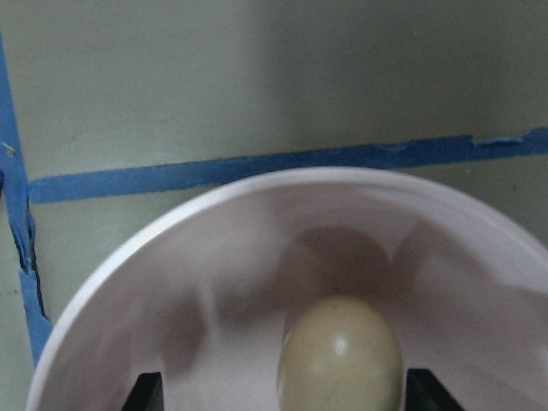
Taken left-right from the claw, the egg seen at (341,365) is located 18 mm right.
